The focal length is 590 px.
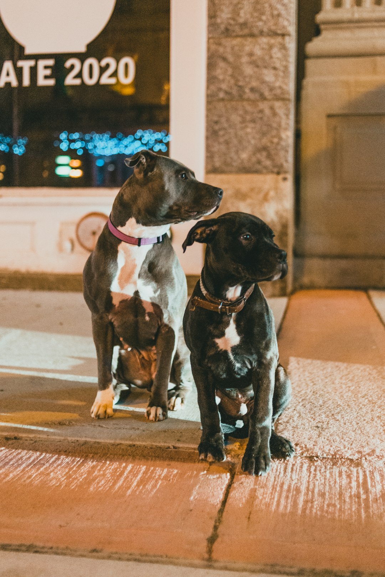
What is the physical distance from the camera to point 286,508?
83.9 inches

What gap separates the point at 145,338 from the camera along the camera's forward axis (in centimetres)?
321

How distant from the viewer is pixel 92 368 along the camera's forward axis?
401 cm

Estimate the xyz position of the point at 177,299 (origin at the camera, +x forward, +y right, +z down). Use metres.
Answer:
(3.22, -0.08, 0.06)

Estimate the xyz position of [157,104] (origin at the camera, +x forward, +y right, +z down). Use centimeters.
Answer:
(638, -38, -200)

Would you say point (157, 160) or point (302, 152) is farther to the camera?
point (302, 152)

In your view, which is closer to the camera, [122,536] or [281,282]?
[122,536]

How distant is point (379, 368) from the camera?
149 inches

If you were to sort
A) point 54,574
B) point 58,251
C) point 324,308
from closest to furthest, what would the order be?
point 54,574, point 324,308, point 58,251

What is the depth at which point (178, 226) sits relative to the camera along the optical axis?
630 cm

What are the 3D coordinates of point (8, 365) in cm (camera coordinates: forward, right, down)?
(402, -126, 53)

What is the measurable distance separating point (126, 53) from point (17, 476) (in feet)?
17.1

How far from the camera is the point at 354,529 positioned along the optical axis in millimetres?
1979

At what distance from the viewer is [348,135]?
250 inches

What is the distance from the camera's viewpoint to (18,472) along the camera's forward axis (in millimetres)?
2439

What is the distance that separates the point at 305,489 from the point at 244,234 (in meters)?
1.05

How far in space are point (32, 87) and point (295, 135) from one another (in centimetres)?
298

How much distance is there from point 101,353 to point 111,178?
3.78 meters

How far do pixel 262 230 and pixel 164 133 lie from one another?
4.16 metres

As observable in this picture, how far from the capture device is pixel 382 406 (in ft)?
10.2

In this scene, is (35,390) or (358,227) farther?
(358,227)

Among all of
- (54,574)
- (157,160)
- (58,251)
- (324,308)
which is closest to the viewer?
(54,574)

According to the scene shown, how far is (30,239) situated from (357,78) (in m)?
3.97
